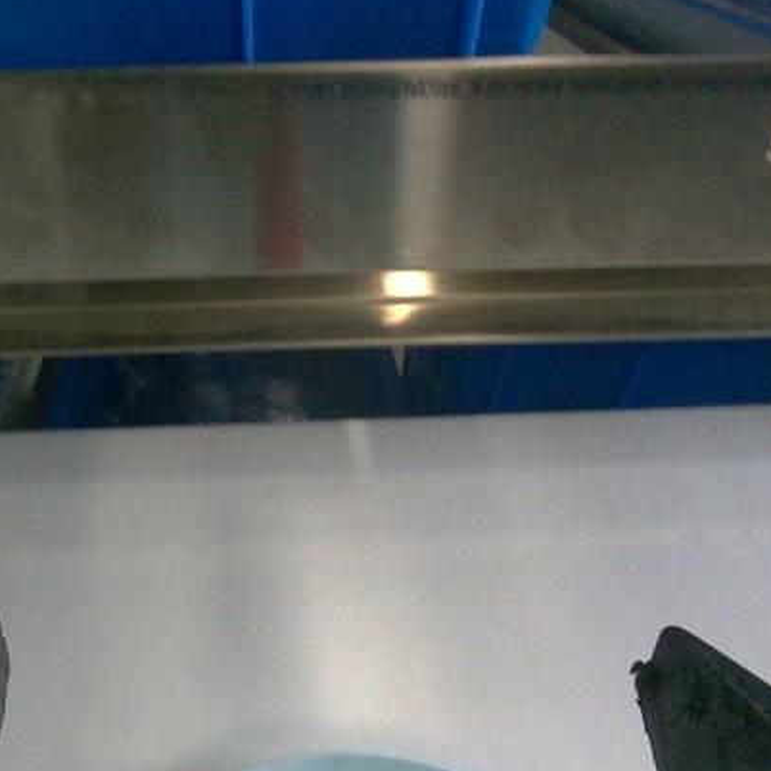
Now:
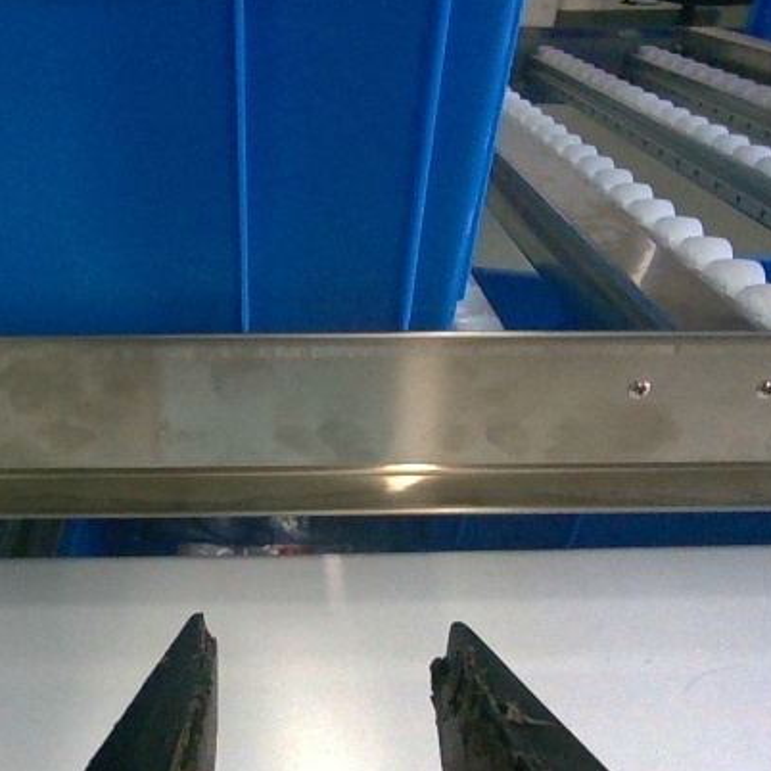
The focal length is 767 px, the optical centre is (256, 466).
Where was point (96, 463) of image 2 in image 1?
[54, 272]
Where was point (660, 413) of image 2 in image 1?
out of view
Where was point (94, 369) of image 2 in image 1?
[42, 124]
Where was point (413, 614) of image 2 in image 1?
[460, 483]
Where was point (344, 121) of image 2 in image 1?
out of view
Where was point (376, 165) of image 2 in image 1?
out of view
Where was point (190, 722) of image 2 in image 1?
on the gripper
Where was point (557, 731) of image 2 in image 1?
on the gripper
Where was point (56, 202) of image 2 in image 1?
out of view
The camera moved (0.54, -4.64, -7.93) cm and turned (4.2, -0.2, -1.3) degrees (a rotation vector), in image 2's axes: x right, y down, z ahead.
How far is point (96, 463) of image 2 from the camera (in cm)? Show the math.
Same point in image 1: (54, 272)
Lens distortion: small
With the camera's turn undone = (54, 272) rotated by (-4.2, 0.2, 1.3) degrees = (64, 327)
Disparity in y = 327 − 463 = -136 px
Pixels from centre = 327 − 466 = -139 px
Depth = (focal length × move down − pixels from centre × move ahead) / disparity = (767 × (-4.64) − (-139) × (-7.93)) / (-136) = (-3558.88 − 1102.27) / (-136) = -4661.15 / (-136) = 34.3 cm
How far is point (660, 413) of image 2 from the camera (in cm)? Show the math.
Same point in image 1: out of view, so can't triangulate
Depth ≈ 33.3 cm
